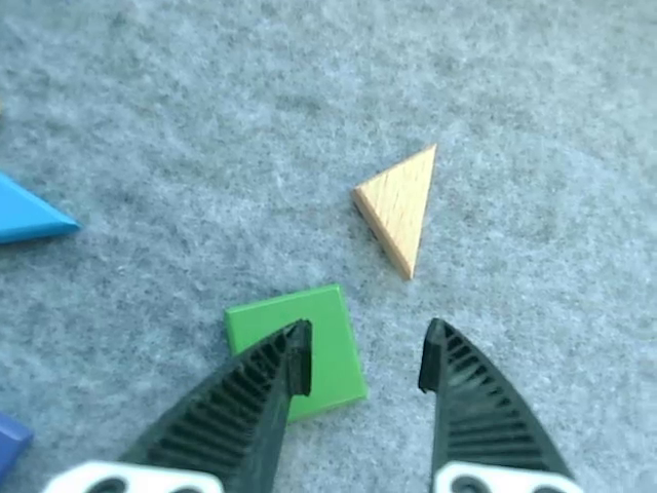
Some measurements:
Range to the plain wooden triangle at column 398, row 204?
0.150 m.

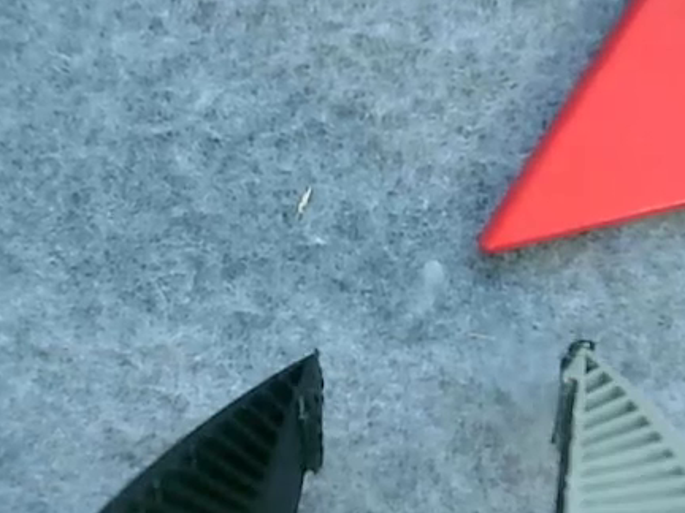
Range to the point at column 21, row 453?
0.145 m.

